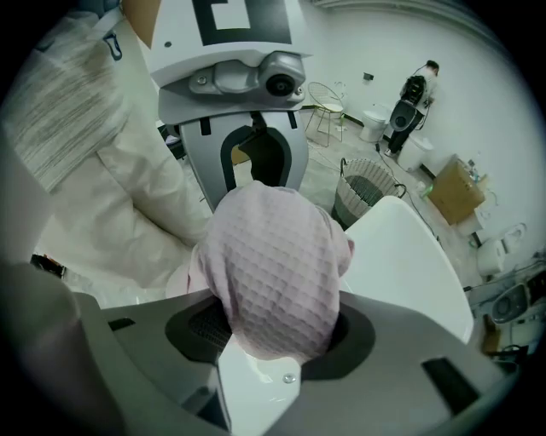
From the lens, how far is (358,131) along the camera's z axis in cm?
184.3

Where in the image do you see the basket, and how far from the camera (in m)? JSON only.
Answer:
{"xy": [366, 195], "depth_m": 0.846}

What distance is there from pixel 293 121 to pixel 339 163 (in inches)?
61.89

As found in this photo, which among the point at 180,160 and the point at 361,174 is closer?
the point at 361,174

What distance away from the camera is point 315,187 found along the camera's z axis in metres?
1.140

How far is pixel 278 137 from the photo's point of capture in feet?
0.296

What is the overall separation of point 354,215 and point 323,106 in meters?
1.502

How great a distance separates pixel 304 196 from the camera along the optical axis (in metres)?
1.098

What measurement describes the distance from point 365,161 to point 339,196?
34.4 centimetres

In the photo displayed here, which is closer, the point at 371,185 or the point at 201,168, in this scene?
the point at 201,168

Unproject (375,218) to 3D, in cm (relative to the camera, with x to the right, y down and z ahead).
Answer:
(32.7, -0.9, 33.2)

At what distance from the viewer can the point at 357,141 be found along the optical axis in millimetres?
1618

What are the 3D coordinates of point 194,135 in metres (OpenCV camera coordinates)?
(-0.047, -0.054, 0.065)

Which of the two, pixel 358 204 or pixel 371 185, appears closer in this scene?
pixel 358 204

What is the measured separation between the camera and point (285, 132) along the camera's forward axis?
0.291 feet

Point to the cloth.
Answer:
(274, 273)

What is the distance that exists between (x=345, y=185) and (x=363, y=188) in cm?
40.4

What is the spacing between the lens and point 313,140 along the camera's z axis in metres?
1.610

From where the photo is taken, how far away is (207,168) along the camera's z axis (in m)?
0.075
